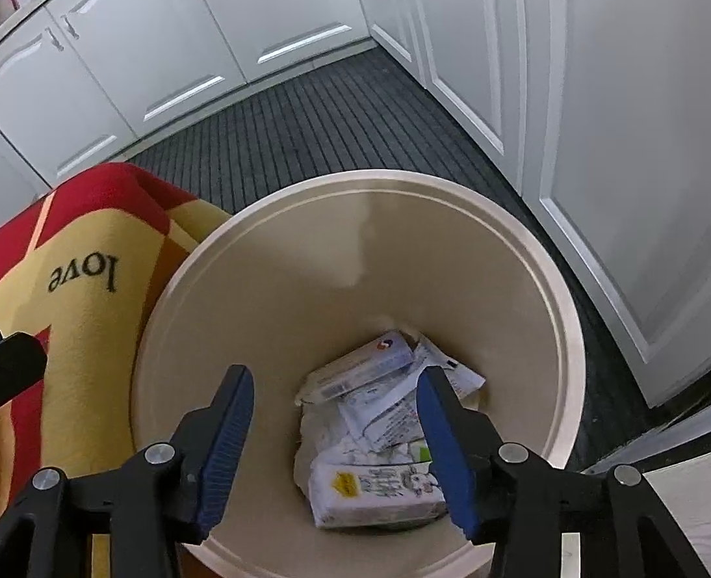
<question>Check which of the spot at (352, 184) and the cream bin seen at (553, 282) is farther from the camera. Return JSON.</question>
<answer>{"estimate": "spot at (352, 184)"}</answer>
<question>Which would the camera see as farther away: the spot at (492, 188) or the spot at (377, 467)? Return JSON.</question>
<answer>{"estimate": "spot at (492, 188)"}</answer>
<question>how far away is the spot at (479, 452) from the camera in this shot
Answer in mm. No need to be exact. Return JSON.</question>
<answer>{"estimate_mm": 80}</answer>
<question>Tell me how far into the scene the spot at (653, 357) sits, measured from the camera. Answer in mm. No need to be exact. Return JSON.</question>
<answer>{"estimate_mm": 429}</answer>
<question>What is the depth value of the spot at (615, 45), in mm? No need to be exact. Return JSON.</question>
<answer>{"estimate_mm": 284}</answer>
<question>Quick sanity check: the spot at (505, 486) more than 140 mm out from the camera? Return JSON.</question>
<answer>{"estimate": false}</answer>
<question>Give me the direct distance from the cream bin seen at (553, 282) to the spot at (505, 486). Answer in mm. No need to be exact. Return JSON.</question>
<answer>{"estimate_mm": 149}</answer>
